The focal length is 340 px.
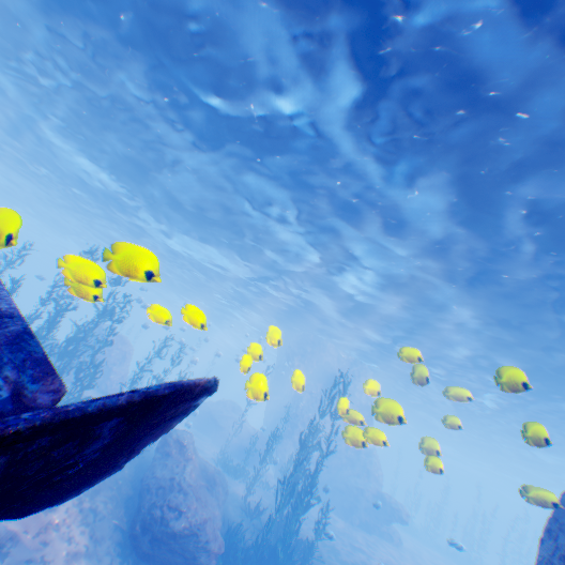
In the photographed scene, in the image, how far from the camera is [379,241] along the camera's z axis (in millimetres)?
15124

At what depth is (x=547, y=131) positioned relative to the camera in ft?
27.2

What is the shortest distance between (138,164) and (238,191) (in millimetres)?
6586

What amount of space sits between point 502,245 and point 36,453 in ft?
45.3

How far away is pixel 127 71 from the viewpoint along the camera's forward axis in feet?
42.2

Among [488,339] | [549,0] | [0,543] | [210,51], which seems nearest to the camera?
[549,0]

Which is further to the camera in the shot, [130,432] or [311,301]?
[311,301]

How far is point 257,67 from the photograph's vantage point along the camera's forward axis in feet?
33.7

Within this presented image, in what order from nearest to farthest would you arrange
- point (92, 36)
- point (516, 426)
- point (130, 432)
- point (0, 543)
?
point (130, 432)
point (0, 543)
point (92, 36)
point (516, 426)

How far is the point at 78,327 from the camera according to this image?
53.3 feet

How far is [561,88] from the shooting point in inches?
293

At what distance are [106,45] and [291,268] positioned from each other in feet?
46.1

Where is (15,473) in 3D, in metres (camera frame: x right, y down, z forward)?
(-1.41, 1.01, 1.76)

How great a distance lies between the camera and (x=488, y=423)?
32.9 meters

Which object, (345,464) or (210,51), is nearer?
(210,51)

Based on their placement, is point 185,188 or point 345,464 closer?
point 185,188

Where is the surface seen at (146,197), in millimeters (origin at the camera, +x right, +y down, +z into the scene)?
(-9048, -5609, 22551)

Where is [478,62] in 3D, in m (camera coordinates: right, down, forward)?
(4.28, -4.80, 7.69)

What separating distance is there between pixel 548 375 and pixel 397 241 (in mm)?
12570

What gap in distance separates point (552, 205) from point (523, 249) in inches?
88.7

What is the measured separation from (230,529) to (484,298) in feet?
49.8

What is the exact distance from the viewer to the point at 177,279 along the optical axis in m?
39.7

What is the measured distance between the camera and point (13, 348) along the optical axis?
2473 mm
